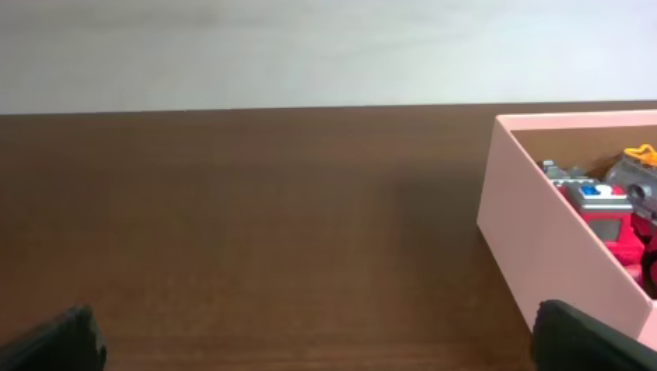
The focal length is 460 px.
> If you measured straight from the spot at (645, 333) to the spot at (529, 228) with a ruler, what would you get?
About 10.8 cm.
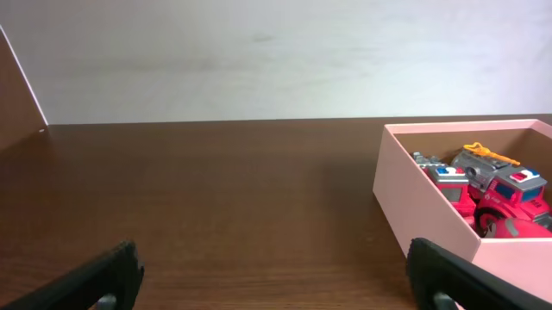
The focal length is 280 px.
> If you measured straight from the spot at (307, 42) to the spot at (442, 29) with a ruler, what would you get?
About 25.8 cm.
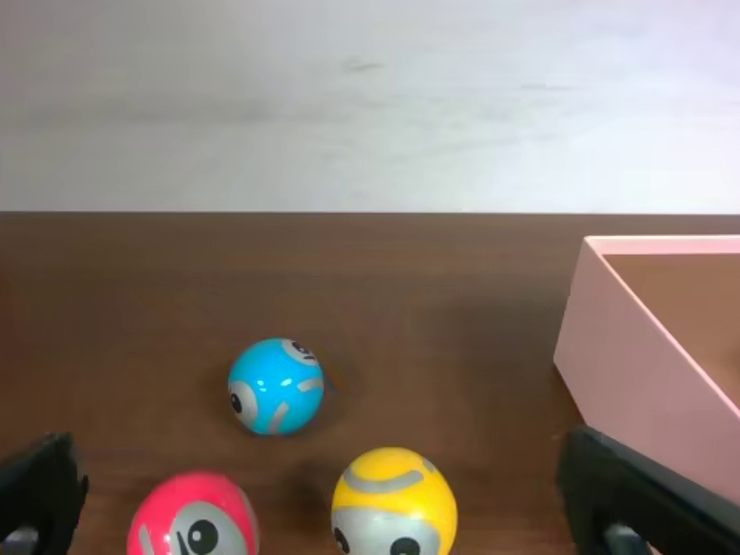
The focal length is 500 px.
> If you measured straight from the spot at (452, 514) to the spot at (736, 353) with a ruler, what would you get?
About 27.2 cm.
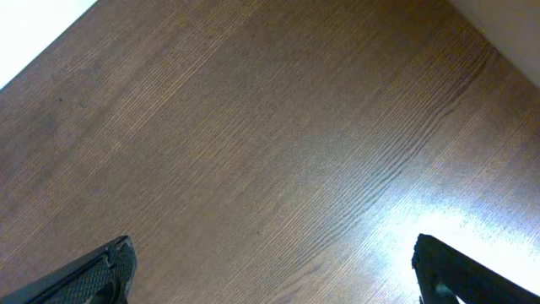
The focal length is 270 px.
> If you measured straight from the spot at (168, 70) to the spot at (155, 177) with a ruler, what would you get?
About 13.1 cm.
